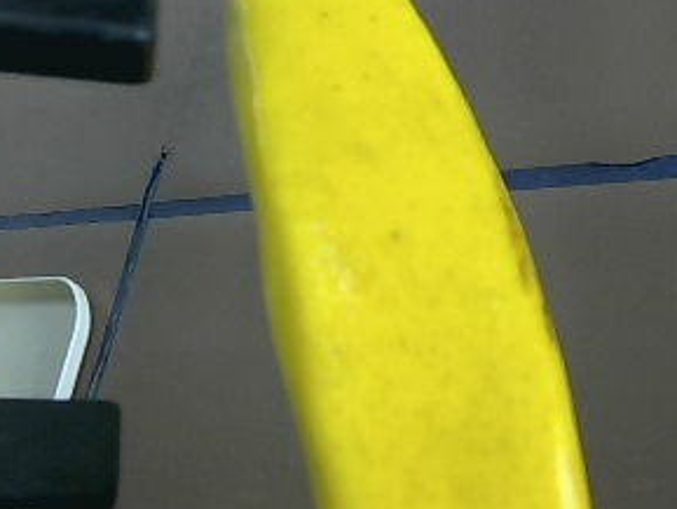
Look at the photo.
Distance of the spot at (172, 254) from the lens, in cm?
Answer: Looks like 60 cm.
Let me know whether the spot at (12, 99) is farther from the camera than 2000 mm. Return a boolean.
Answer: false
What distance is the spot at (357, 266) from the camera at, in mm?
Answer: The camera is 122 mm from the spot at (357, 266).
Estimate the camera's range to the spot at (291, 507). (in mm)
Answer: Estimated at 479 mm.
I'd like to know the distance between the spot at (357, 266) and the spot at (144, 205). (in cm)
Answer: Best guess: 52 cm.
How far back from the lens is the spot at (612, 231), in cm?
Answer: Roughly 42 cm.
